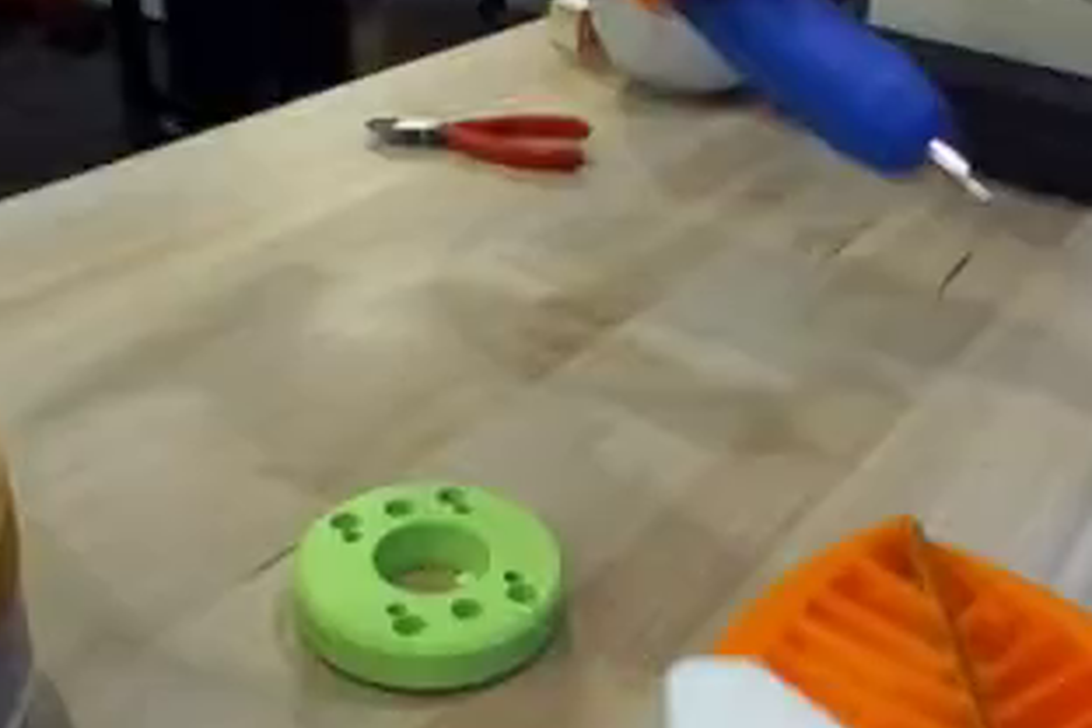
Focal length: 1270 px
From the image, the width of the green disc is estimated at 83 millimeters.
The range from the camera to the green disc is 433 millimeters.
